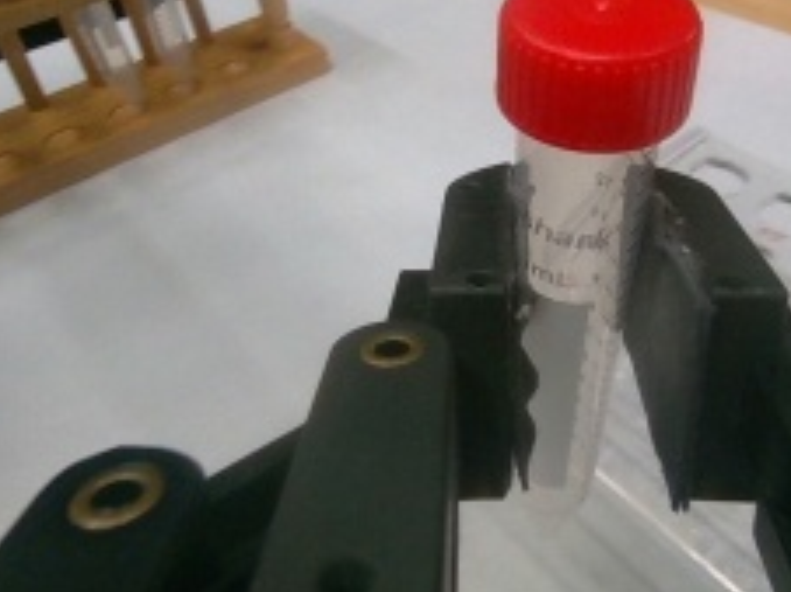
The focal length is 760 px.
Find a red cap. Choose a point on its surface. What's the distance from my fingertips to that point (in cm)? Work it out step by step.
Where the fingertips would meet: pixel (559, 236), depth ≈ 11.2 cm
Red cap: pixel (600, 57), depth ≈ 5.8 cm
Forward = object depth - fingertip depth = 5.8 - 11.2 = -5.4 cm
Right of the fingertips ≈ -0.1 cm
Down from the fingertips ≈ -1.7 cm
Straight-line distance = √(forward² + right² + down²) = √((-5.4)² + (-0.1)² + (-1.7)²) = 5.7 cm
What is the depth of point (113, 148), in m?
0.362
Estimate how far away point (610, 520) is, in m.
0.215
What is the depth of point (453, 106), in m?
0.389
